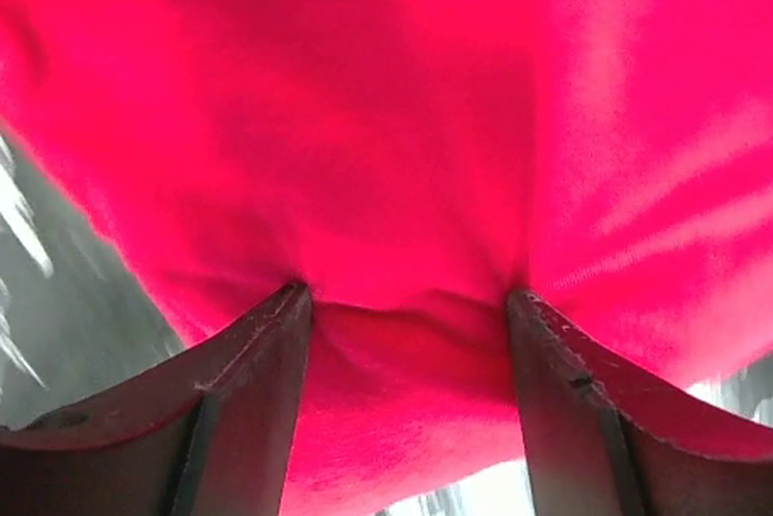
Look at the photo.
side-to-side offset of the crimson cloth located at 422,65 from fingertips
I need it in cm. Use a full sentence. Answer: Taken left-right from the claw, the crimson cloth located at 422,65 is located 0.4 cm right.
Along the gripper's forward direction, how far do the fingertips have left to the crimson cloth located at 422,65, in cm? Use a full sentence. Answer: The remaining forward travel before the fingers are even with the crimson cloth located at 422,65 is 2.3 cm.
